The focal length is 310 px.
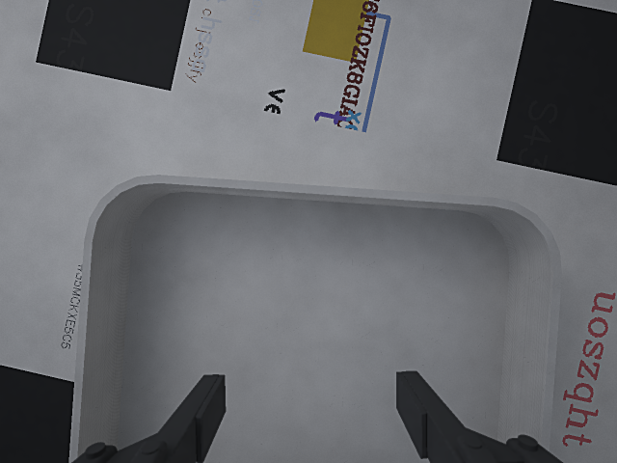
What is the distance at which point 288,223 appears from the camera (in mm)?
222

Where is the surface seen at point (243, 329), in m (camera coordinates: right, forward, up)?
(-0.047, 0.222, -0.071)

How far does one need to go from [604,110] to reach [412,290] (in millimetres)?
189

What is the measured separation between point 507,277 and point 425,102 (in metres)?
0.138

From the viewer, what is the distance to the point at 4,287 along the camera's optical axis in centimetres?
22.9

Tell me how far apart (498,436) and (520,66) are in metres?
0.265

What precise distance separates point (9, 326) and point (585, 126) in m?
0.446

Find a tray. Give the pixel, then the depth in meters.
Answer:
(312, 315), 0.221 meters

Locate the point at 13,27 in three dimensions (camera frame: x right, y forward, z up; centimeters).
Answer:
(-21.9, 22.8, 15.1)

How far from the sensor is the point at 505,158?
0.728 ft

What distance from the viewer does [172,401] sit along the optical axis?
0.733ft

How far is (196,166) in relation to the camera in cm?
22.6

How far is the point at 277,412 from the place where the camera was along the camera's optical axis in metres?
0.222

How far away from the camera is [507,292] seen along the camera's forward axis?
21.9cm

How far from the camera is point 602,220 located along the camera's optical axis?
22.1 centimetres
